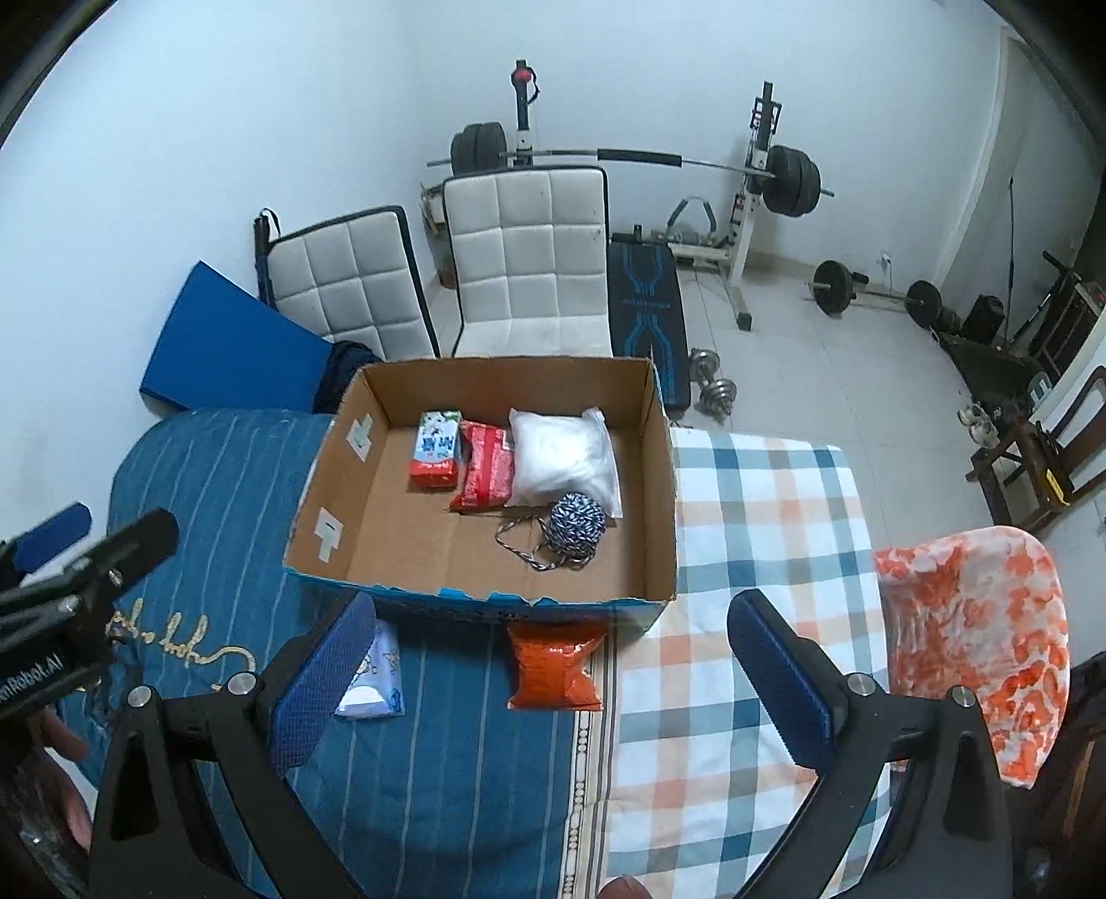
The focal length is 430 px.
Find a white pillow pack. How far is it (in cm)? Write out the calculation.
Pixel: (564, 460)
Edges: (514, 460), (616, 464)
Apparent span = √((616 − 514)² + (464 − 460)²) = 102 px
Real span ≈ 10.1 cm
Distance from the camera = focal length × real span ÷ apparent span = 430 × 10.1 ÷ 102 = 42.6 cm
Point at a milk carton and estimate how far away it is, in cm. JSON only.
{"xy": [437, 457], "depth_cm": 44.2}
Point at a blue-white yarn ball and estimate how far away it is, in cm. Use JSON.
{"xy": [578, 523], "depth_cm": 37.3}
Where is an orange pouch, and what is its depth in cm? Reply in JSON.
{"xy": [554, 668], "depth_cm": 31.8}
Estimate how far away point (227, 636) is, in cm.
36.5
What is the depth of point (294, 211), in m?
0.817
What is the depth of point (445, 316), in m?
1.731
